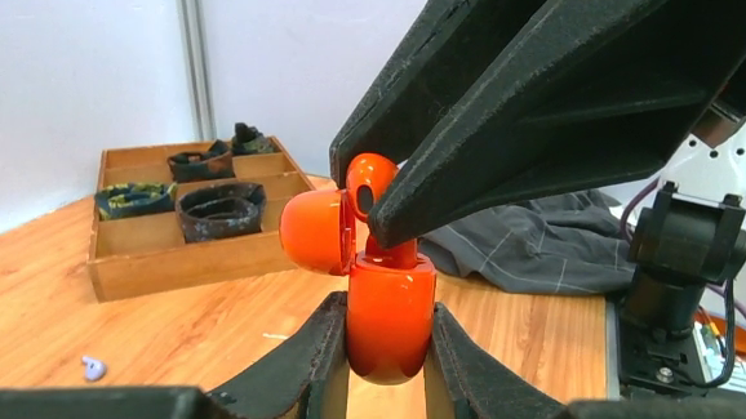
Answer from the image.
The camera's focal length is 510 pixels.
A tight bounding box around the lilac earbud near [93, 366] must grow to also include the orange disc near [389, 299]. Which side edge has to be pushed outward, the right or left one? right
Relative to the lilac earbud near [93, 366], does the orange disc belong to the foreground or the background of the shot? the foreground
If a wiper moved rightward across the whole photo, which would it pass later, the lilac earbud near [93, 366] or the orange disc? the orange disc
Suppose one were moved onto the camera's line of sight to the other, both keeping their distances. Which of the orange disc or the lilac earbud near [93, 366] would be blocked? the lilac earbud
